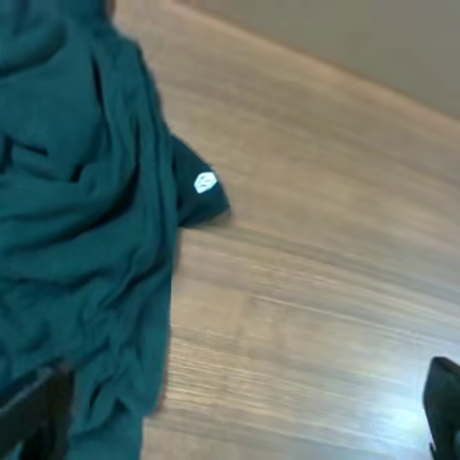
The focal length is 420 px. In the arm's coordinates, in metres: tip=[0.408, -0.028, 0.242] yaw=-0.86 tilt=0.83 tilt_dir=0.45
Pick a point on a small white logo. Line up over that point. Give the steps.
Small white logo: at (208, 182)
Where the gripper would land: (164, 377)
Offset right in the image ≈ 0.025 m
Offset up in the image ≈ 0.162 m
Image right, in the arm's axes = (cos(yaw), sin(yaw)) = (cos(-0.86), sin(-0.86)) = (0.652, -0.758)
Image up, in the arm's axes = (-sin(yaw), cos(yaw)) = (0.758, 0.652)
Move = offset right × image right + offset up × image up = 0.025 × (0.652, -0.758) + 0.162 × (0.758, 0.652) = (0.139, 0.087) m
Goal = tip + move = (0.408, -0.028) + (0.139, 0.087) = (0.547, 0.059) m
Distance to move = √(0.139² + 0.087²) = 0.164 m
Lined up already (within 0.02 m)? 0.164 ≥ 0.02, so no
